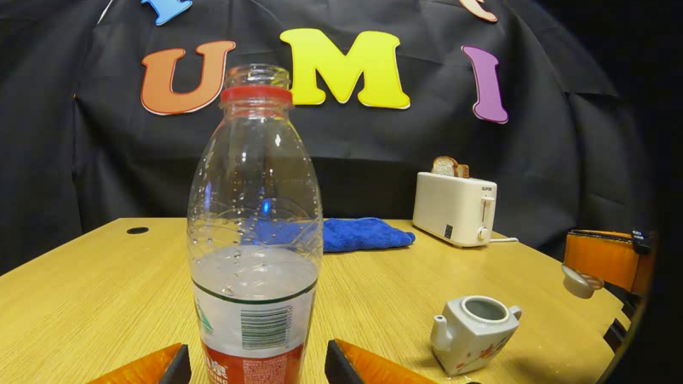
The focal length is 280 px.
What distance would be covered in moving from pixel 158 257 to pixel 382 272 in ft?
1.089

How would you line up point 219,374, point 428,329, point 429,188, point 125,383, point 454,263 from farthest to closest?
point 429,188, point 454,263, point 428,329, point 219,374, point 125,383

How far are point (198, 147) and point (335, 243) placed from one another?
439mm

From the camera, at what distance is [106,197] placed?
56.0cm

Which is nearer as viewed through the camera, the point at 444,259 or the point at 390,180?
the point at 444,259

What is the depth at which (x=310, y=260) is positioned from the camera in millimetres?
104

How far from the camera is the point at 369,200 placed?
0.693 m

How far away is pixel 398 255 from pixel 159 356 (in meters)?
0.399

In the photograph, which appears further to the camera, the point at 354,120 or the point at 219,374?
the point at 354,120

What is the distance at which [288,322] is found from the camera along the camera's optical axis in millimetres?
98

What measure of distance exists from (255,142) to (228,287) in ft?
0.207

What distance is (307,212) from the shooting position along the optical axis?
0.335ft

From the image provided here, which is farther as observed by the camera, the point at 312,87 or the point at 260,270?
the point at 312,87

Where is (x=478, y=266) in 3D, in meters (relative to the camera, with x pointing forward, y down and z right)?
(0.414, 0.127, 0.245)

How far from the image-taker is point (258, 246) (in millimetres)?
91

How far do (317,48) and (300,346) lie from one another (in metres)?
0.714

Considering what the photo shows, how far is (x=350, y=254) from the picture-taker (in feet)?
1.407

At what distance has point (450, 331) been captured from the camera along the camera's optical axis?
0.167 metres

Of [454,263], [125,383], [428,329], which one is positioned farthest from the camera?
[454,263]

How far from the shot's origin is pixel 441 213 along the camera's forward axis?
56.2 centimetres

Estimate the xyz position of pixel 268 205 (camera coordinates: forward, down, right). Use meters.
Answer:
(0.093, 0.005, -0.025)

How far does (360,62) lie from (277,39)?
221mm

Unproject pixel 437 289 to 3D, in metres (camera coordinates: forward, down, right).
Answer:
(0.322, 0.133, 0.133)
